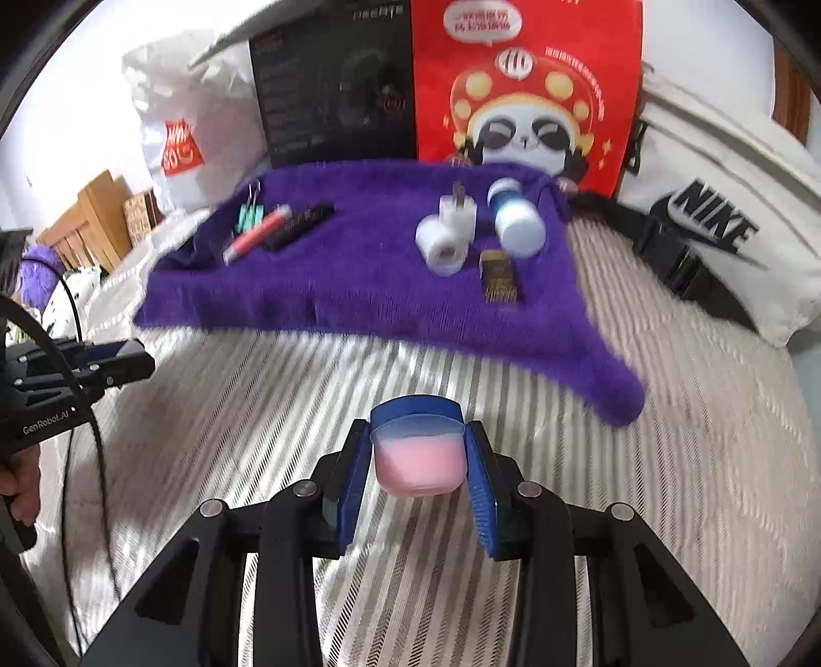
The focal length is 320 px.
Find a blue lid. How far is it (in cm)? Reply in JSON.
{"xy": [420, 404], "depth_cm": 11.4}
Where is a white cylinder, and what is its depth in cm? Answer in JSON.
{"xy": [443, 249], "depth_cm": 20.3}
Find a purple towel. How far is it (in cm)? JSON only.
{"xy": [366, 297], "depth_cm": 15.8}
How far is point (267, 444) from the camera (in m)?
0.146
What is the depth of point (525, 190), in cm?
26.1
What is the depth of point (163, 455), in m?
0.138
